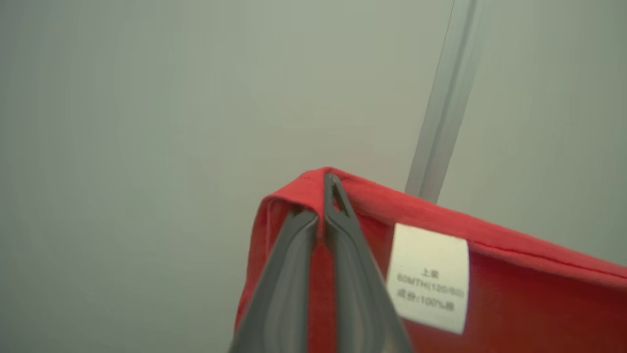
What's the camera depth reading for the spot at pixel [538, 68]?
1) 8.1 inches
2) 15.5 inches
2
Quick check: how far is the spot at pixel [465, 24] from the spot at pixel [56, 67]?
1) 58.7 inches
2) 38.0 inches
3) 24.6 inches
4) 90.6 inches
3
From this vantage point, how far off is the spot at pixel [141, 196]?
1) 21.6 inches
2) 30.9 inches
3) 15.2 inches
3
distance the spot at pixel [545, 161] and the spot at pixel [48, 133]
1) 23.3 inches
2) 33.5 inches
2
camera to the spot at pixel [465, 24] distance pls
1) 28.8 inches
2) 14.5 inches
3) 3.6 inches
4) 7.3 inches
2
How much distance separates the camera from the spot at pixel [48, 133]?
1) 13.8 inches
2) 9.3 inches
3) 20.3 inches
1
